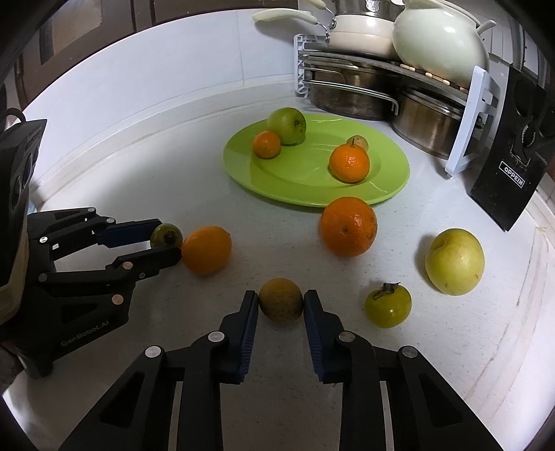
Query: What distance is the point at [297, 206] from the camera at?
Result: 195 mm.
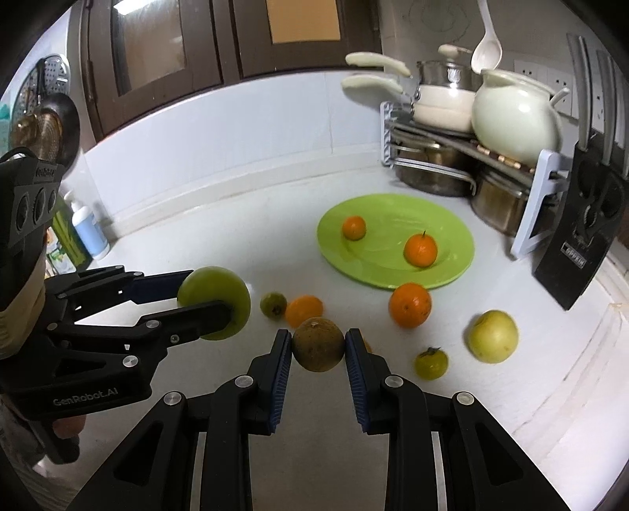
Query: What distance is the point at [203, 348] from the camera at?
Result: 230 mm.
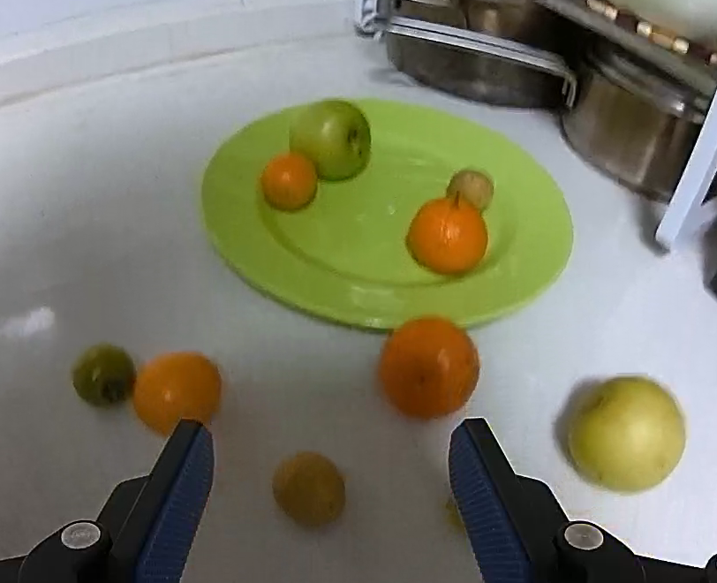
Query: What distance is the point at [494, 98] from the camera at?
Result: 448 mm.
